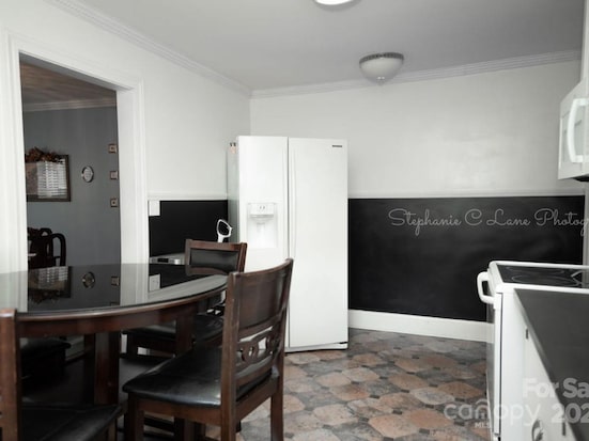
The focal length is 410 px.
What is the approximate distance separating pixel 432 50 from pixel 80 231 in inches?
161

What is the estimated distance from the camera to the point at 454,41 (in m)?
2.99

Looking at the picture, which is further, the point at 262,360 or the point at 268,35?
the point at 268,35

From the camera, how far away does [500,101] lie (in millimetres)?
3513

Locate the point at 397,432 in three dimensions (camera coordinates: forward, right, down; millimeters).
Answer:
(2175, 545, 1130)

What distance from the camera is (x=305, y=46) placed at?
305 cm

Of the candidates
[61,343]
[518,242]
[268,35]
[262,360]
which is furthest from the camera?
[518,242]

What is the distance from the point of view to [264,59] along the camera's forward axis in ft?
10.9

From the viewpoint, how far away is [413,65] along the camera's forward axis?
354 cm

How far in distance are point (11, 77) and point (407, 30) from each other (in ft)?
7.85

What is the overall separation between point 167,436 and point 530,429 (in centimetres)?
160

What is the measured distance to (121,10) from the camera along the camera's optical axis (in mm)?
2447

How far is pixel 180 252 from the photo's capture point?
129 inches

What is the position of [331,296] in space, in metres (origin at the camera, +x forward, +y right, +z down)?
(3.49, 0.32, 0.65)

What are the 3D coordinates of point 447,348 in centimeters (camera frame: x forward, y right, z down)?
(346, 129, 108)

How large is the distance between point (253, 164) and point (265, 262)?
2.63 ft

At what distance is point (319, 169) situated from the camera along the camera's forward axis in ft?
11.3

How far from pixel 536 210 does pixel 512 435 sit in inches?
89.3

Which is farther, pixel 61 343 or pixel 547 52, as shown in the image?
pixel 547 52

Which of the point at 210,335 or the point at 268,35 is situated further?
the point at 268,35

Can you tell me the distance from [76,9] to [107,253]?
292 cm

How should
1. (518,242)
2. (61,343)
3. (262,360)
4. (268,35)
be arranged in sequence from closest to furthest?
(262,360) < (61,343) < (268,35) < (518,242)

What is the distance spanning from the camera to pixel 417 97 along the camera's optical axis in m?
3.78
